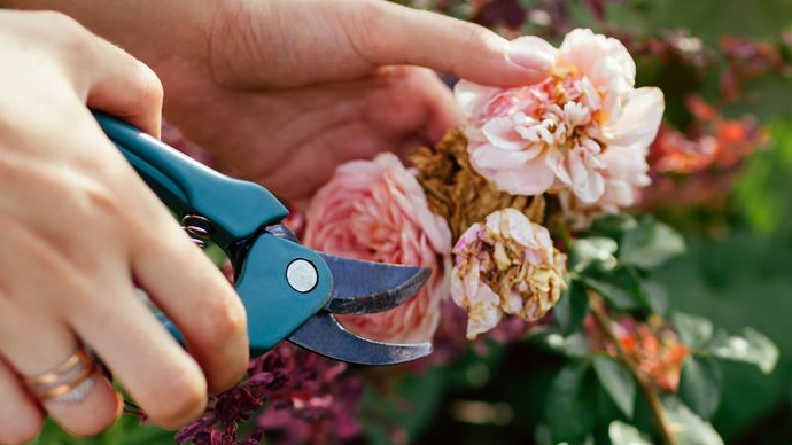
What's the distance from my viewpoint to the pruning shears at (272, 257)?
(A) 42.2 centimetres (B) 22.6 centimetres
(A)

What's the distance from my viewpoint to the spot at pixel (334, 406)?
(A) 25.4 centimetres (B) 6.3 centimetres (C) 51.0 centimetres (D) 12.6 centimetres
(C)

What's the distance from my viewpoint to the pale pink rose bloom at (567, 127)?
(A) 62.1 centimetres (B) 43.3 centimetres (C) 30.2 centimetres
(B)

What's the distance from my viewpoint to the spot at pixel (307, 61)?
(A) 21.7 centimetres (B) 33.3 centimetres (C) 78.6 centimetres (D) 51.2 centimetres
(D)

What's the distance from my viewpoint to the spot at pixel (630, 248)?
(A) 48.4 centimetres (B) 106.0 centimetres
(A)

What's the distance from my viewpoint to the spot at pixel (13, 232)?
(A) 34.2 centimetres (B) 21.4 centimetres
(A)

